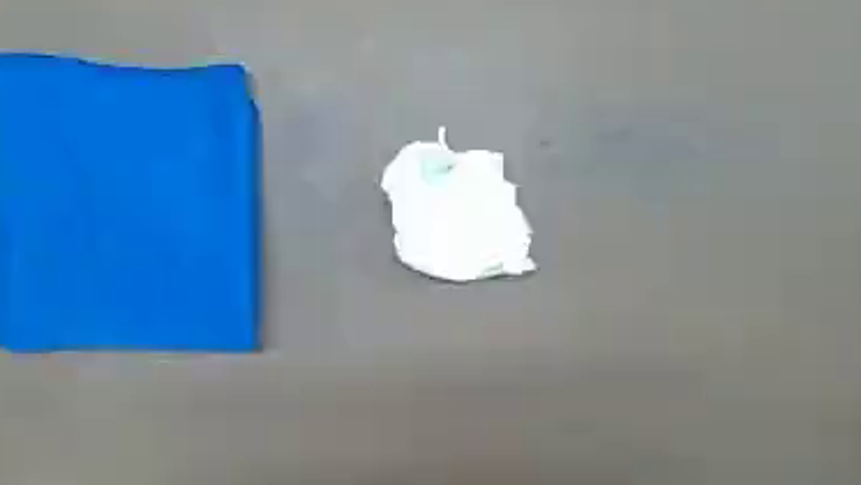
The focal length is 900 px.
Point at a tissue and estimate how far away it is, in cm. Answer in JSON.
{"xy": [458, 211], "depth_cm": 58.0}
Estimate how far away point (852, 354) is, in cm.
59.0
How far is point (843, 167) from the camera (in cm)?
58.1
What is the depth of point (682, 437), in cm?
59.7
